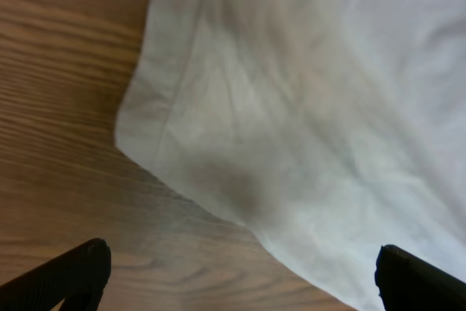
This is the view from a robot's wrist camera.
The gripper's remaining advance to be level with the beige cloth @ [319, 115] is 11.4 cm.
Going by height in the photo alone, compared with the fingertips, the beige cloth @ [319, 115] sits higher.
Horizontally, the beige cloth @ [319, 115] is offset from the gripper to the right.
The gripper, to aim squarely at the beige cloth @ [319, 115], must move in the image up.
